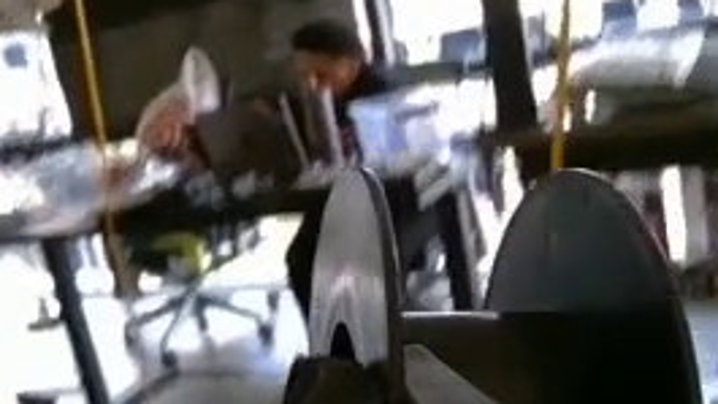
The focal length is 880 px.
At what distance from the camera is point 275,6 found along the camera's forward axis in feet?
11.46

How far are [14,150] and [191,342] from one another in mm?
1128

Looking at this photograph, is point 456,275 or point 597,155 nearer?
point 597,155

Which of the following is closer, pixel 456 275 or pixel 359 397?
pixel 359 397

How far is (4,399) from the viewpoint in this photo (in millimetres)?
3438

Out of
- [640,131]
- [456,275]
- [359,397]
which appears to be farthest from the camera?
[456,275]

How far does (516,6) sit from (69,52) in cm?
318.3

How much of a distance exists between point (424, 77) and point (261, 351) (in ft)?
4.78

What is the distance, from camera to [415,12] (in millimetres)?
3371

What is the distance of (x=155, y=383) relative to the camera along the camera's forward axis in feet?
11.24

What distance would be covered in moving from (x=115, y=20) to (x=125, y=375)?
1502mm

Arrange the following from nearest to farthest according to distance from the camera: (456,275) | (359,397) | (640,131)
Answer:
(359,397)
(640,131)
(456,275)

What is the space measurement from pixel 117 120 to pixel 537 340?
12.512ft

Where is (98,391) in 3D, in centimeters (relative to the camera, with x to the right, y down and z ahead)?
(-94.7, 69.0, 308.7)

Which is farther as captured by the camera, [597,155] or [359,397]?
[597,155]

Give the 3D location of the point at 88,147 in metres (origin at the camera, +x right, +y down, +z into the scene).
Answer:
(-0.937, -0.186, 2.971)

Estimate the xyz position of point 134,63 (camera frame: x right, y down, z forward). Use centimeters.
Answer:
(-96.9, -59.1, 373.3)

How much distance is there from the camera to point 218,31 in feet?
11.79

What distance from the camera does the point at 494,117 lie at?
1.07 meters

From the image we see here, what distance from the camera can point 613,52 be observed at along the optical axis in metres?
1.06

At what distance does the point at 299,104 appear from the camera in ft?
7.98

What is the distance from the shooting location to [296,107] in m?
2.44

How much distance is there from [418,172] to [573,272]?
1.91 meters
